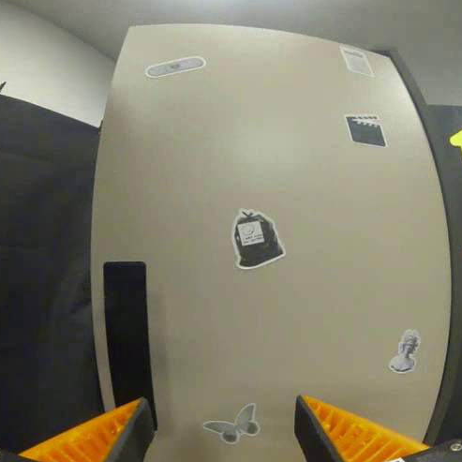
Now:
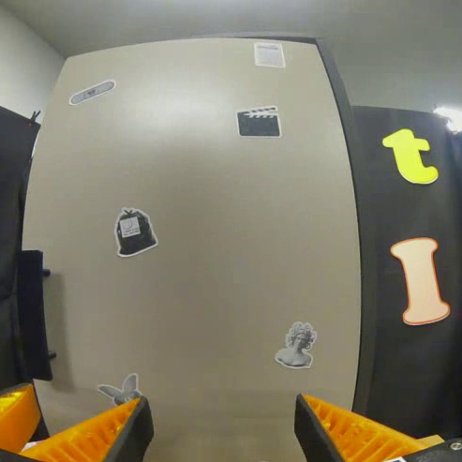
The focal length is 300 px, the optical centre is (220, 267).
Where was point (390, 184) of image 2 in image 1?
[461, 183]
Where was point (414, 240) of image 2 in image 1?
out of view
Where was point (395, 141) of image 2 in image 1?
out of view
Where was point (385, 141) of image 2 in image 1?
[452, 139]
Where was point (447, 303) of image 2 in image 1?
out of view
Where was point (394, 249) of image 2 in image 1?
out of view
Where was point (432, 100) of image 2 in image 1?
out of view
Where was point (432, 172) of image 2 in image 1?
out of view
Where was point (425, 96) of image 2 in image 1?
out of view
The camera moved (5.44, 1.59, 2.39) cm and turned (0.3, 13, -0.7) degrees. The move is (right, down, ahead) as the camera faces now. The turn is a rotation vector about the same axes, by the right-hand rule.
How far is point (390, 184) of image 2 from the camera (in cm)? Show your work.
Match in image 1: (461, 183)
Lens distortion: too large to triangulate
Depth by eye ≈ 84.7 cm
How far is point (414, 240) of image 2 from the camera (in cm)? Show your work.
Match in image 1: out of view, so can't triangulate
Depth by eye ≈ 76.8 cm
